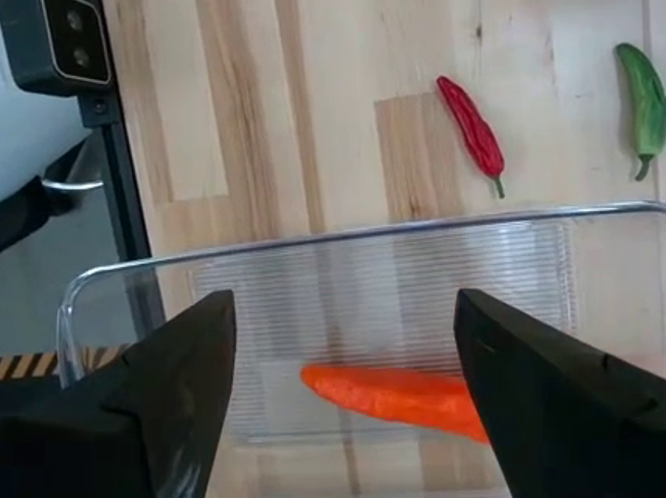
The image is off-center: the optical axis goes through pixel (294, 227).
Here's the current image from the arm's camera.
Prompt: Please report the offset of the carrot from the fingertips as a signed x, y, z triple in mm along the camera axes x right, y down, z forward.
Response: 45, 72, 164

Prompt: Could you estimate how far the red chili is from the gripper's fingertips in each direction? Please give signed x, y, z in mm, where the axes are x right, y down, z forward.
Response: 77, -65, 141

